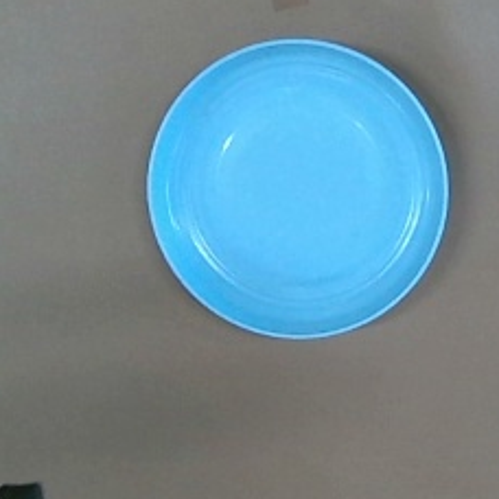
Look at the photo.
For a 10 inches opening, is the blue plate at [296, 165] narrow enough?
Yes.
